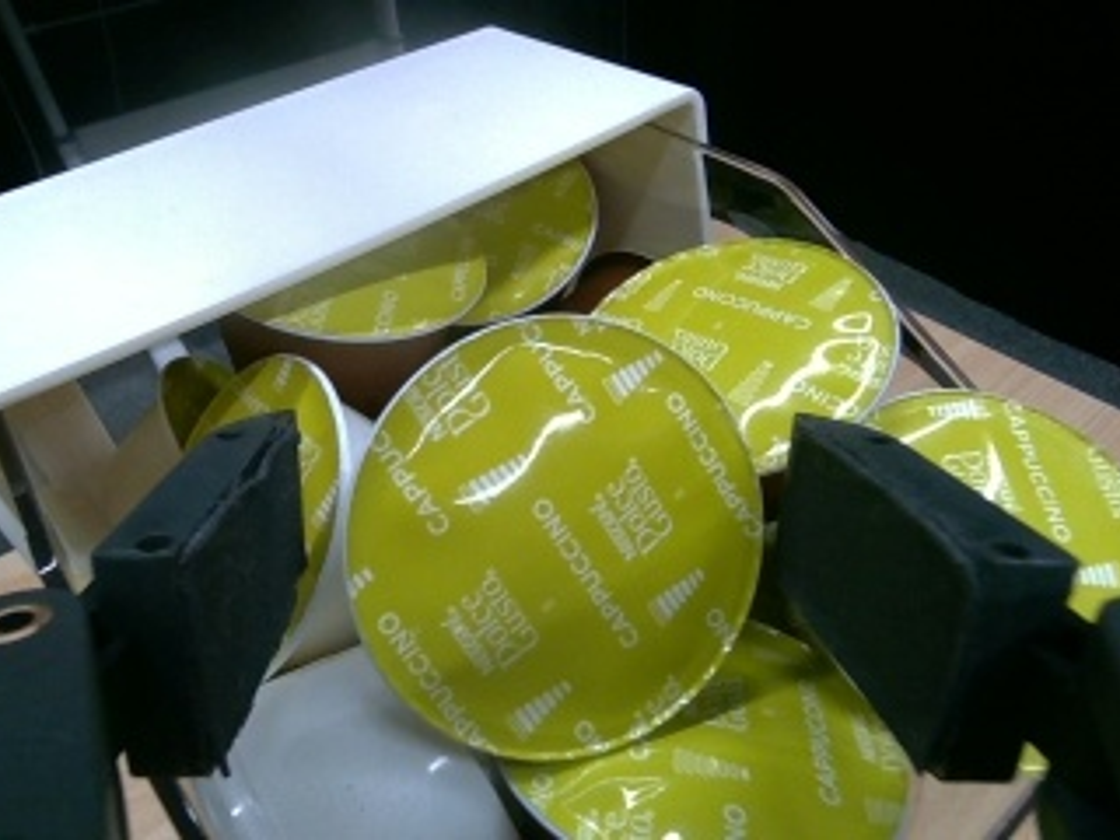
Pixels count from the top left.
Query: Determine whether the yellow-green foil lid seen at (554,526) is wider than 24 mm.
Result: yep
Query: Compute the depth of the yellow-green foil lid seen at (554,526) in camera coordinates. Answer in millimetres. Roughly is fine. Leave out the unit.
Result: 88
